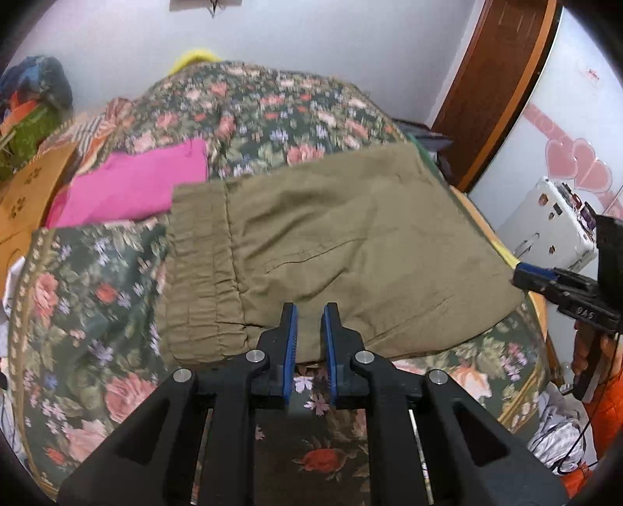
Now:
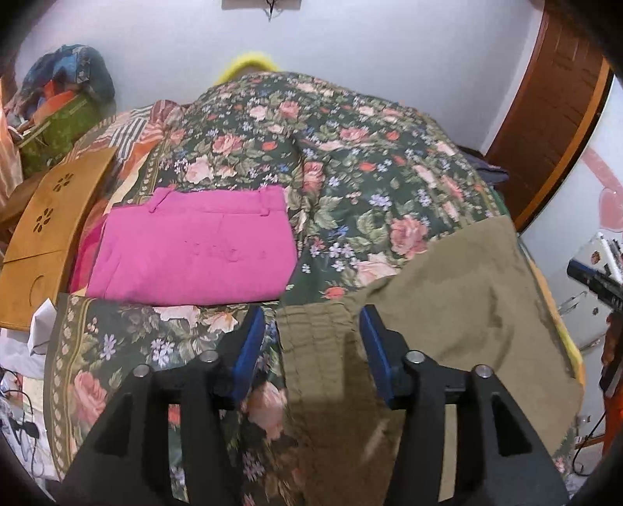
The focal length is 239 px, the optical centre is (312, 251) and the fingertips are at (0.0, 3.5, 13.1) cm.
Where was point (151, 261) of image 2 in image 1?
[102, 198]
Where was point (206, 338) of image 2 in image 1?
[134, 231]
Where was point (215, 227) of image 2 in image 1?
[150, 170]
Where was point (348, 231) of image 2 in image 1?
[249, 158]
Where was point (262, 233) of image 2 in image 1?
[184, 167]
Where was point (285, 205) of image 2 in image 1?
[205, 150]
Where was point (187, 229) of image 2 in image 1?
[130, 175]
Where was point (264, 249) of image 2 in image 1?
[183, 176]
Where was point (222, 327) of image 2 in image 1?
[146, 224]
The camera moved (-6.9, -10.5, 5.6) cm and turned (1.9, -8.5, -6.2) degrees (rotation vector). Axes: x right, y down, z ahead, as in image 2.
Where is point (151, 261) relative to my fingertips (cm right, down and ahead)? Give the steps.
Match in image 1: (102, 198)
Lens distortion: too large to triangulate
Depth by eye ≈ 21.2 cm
Right of the camera ≈ -17.2 cm
Down from the camera ≈ 1.1 cm
Offset = (right, down, depth) - fingertips = (-17.2, 1.1, 21.2) - (0.0, 3.5, 13.1) = (-17.2, -2.4, 8.1) cm
If I closed now, would that point be between the fingertips? no
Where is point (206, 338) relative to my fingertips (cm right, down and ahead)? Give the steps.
Match in image 1: (134, 231)
Lens distortion: too large to triangulate
Depth by eye ≈ 17.6 cm
Right of the camera ≈ -8.9 cm
Down from the camera ≈ 7.3 cm
Offset = (right, down, depth) - fingertips = (-8.9, 7.3, 17.6) - (0.0, 3.5, 13.1) = (-8.9, 3.8, 4.5) cm
If I closed now, would that point be between the fingertips? no
